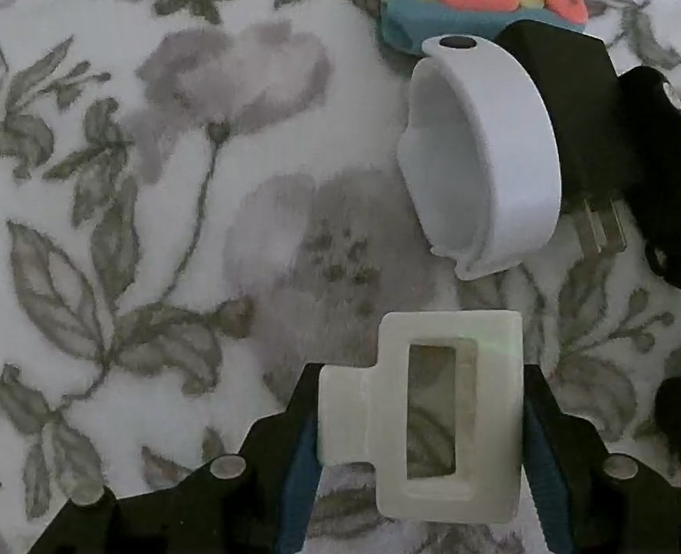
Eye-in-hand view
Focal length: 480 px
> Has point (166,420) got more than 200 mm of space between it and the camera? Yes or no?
No.
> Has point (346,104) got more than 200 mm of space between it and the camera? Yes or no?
No.
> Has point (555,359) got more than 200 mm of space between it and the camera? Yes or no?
No.
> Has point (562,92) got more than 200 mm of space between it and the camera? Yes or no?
No.
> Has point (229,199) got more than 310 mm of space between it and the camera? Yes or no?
No.
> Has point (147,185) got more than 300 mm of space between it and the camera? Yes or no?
No.
